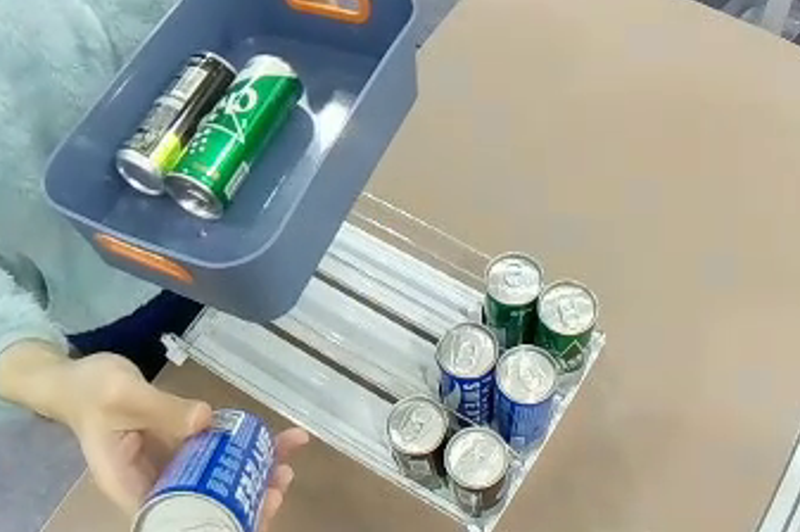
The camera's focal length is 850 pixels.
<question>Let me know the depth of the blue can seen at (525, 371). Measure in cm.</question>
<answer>Roughly 68.6cm.</answer>
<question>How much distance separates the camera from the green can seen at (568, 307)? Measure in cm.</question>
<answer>71.3cm, roughly.</answer>
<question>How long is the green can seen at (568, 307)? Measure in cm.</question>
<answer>I'd say 7.9cm.</answer>
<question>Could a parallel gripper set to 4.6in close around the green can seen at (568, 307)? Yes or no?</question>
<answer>Yes</answer>
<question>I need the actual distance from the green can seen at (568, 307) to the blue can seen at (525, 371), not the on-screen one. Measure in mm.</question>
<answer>Roughly 70mm in a straight line.</answer>
